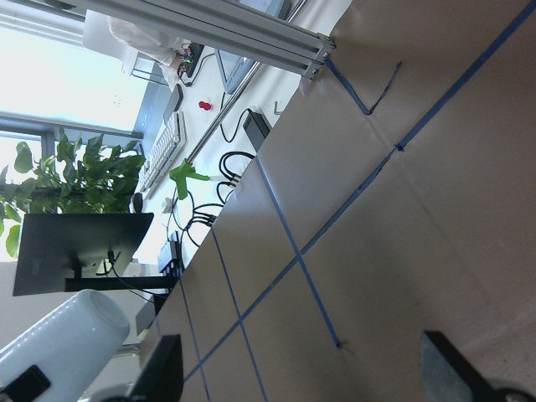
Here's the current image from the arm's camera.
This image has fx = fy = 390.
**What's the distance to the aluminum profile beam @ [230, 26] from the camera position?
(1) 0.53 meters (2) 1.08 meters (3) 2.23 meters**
1

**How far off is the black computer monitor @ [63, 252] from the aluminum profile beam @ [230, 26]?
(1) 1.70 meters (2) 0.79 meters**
2

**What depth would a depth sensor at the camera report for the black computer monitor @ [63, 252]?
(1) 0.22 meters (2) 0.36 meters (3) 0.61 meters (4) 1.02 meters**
4

